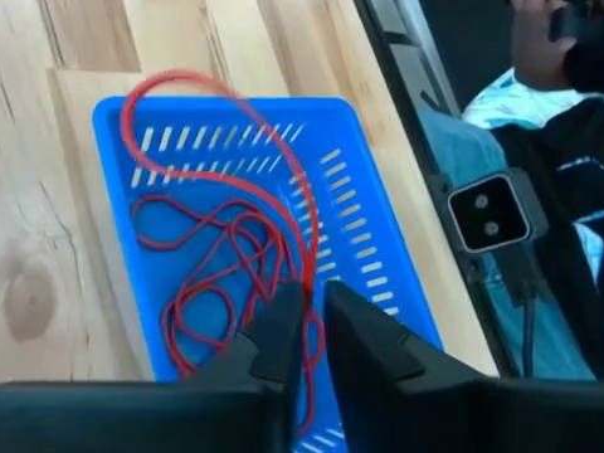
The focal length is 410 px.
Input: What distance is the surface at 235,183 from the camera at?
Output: 19.6 cm.
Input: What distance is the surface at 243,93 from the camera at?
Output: 23.4 cm.
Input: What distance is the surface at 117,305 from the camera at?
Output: 16.3 cm.
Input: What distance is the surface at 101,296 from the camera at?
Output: 16.1 cm.
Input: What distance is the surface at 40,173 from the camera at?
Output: 16.3 cm.
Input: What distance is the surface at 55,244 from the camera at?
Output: 15.8 cm.
